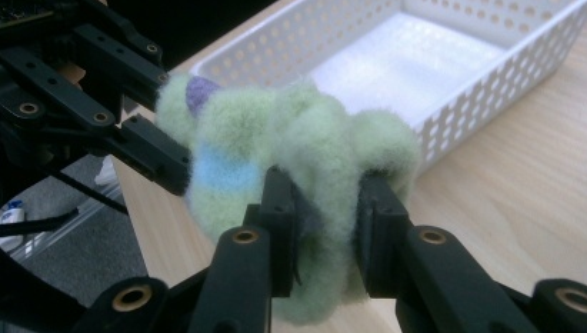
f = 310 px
distance from camera to the basket located at x=444, y=116? Tell me briefly.
Roughly 20.3 cm.
Would you say the cloth located at x=303, y=156 lies more than 5.6 cm from where the camera is? Answer yes or no.
yes
I'm wondering how far the cloth located at x=303, y=156 is from the basket located at x=444, y=116. Answer in a sentence.
It comes to 15.5 cm.
